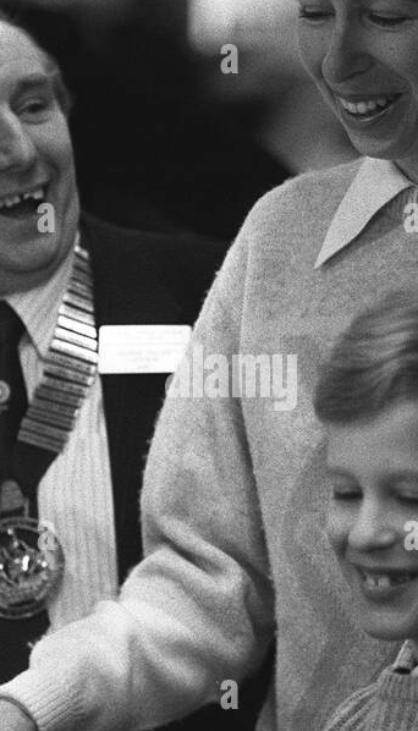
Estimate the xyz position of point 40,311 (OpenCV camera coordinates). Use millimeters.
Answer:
(-183, -59, 2310)

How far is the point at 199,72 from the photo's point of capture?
2254 mm

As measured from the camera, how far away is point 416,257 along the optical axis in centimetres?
214

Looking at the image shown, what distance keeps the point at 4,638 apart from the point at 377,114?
2.31 feet

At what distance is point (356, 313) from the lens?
2.15m

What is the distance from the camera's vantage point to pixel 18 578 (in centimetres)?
231

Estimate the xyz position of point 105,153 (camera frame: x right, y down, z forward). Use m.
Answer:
(-0.11, -0.23, 2.29)

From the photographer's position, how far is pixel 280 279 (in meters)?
2.21

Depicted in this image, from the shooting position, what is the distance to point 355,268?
2161 mm

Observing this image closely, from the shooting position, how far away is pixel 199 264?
2.27 metres

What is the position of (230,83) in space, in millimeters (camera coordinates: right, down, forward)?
(23, -296, 2230)

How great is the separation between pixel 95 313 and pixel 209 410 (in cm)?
18

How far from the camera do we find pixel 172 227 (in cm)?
229

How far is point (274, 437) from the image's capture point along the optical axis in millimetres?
2174

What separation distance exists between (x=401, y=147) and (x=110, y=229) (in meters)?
0.35

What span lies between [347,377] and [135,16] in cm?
46

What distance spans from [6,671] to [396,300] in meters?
0.60

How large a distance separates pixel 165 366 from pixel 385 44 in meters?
0.42
